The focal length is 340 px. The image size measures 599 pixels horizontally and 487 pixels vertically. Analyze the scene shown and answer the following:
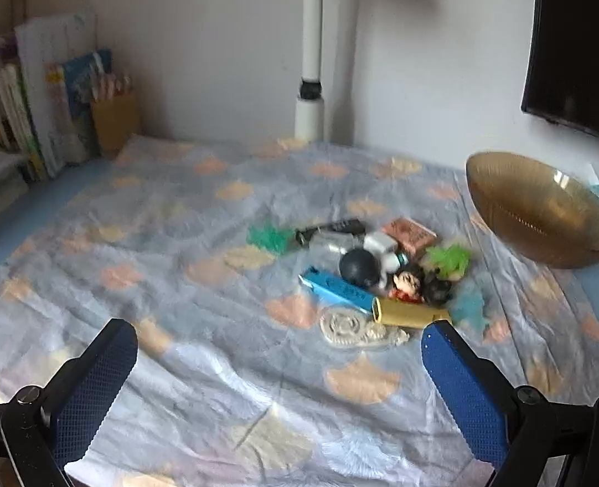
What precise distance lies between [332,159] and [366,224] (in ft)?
0.466

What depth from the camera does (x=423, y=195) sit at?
0.490 m

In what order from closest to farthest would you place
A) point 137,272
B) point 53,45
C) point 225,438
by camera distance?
1. point 225,438
2. point 137,272
3. point 53,45

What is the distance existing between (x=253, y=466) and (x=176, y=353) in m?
0.113

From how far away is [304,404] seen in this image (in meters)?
0.226

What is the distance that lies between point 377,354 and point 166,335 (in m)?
0.177

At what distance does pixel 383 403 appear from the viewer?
228 mm

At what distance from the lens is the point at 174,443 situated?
0.627 feet

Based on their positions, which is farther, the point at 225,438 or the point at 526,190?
the point at 526,190

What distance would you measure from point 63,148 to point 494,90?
795 millimetres

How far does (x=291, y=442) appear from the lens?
202 mm

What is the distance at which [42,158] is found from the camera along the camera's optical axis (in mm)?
474

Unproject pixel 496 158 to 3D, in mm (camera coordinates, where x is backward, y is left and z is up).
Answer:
(-477, -326, 134)

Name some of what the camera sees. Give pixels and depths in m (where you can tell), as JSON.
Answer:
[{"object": "blue bar", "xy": [336, 289], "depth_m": 0.312}, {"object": "yellow bar", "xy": [408, 314], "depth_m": 0.277}, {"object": "amber glass bowl", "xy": [541, 209]}, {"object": "pencil holder", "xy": [117, 122], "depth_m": 0.542}, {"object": "white desk lamp", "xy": [309, 20], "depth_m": 0.411}]

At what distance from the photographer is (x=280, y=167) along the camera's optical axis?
1.656 ft

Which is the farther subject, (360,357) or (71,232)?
(71,232)

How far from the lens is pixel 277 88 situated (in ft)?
1.808

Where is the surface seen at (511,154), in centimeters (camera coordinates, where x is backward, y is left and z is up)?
(-48.0, -36.1, 14.2)
